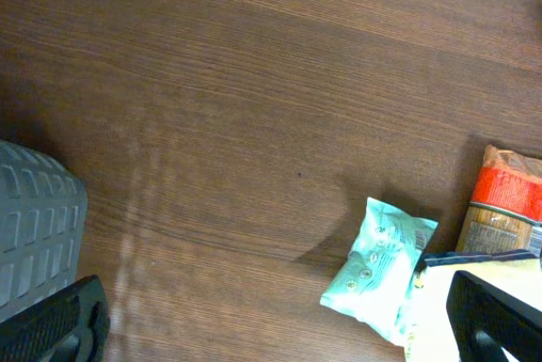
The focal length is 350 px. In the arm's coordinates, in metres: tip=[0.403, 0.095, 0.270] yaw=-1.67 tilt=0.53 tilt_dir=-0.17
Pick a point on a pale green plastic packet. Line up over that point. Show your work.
Pale green plastic packet: at (367, 294)
Spot straight below the gripper: (267, 220)
Gap right in the picture ~ 0.096 m
Gap up in the picture ~ -0.066 m
Picture right, in the arm's axes = (cos(yaw), sin(yaw)) = (cos(-1.67), sin(-1.67)) = (-0.099, -0.995)
Picture up, in the arm's axes = (-sin(yaw), cos(yaw)) = (0.995, -0.099)
Move = gap right * picture right + gap up * picture up = 0.096 * (-0.099, -0.995) + (-0.066) * (0.995, -0.099) = (-0.075, -0.089) m
Goal = tip + move = (0.403, 0.095) + (-0.075, -0.089) = (0.328, 0.006) m
Distance to move = sqrt((-0.075)**2 + (-0.089)**2) = 0.116 m
Already lined up (within 0.02 m)? 0.116 >= 0.02, so no
